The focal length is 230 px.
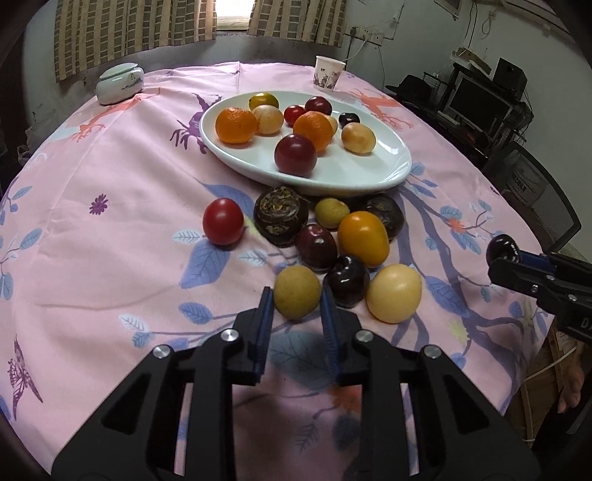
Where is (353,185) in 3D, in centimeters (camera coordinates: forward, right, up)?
(17.1, 4.5, 3.8)

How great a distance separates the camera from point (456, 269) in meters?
0.18

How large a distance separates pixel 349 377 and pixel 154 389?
0.206 feet

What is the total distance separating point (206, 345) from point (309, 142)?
18.3 centimetres

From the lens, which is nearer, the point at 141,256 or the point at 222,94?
the point at 141,256

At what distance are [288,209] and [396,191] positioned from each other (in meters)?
0.15

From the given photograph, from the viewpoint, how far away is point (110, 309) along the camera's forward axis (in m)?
0.11

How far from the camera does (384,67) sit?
1041 mm

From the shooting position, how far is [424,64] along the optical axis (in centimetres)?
100.0

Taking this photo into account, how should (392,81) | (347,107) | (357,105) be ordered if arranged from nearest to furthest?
(347,107) < (357,105) < (392,81)

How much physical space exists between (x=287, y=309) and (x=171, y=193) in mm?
152

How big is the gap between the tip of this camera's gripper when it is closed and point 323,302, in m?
0.03

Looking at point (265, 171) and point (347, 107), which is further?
point (347, 107)

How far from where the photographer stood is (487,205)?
26.5 centimetres

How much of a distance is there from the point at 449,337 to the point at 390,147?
0.24 m

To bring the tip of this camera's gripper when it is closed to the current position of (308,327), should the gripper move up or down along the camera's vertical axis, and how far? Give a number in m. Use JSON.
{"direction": "down", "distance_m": 0.021}

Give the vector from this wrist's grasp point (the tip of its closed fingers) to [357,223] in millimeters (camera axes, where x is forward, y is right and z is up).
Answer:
(20, 42, 43)

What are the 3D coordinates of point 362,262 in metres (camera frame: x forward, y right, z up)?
(0.143, 0.043, -0.018)

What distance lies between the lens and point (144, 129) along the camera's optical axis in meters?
0.26

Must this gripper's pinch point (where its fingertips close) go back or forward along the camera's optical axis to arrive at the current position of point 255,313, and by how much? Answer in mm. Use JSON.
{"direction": "back", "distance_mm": 34}

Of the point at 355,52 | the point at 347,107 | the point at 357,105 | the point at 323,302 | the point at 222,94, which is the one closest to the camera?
the point at 323,302

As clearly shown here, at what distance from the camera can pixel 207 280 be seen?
13.9cm

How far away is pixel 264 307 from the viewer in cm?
10.1

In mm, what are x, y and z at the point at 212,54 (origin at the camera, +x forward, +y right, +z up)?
(807, -412, 897)

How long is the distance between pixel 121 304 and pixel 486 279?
1.061 feet

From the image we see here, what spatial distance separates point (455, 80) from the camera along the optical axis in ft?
3.27

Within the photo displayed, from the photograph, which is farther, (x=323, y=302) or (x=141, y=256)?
(x=141, y=256)
